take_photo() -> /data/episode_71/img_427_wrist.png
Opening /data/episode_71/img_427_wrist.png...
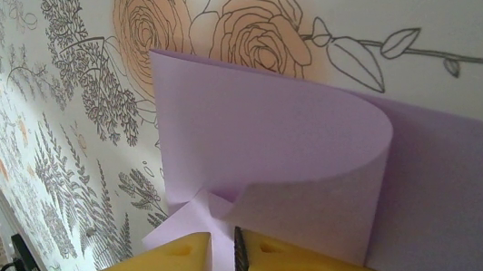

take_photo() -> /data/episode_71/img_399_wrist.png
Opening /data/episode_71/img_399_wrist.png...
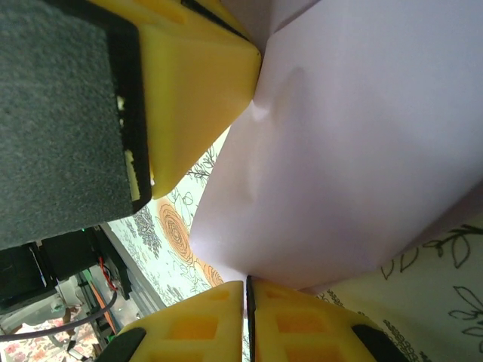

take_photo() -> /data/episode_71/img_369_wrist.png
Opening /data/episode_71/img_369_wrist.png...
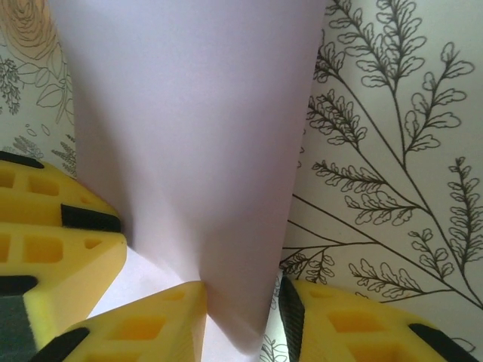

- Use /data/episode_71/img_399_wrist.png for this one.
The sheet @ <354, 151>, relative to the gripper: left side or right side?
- Right.
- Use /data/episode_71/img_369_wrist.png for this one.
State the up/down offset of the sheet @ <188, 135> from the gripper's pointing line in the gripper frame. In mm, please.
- Up: 46 millimeters.
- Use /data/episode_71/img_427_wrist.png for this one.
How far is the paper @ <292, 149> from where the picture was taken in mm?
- Roughly 74 millimeters.
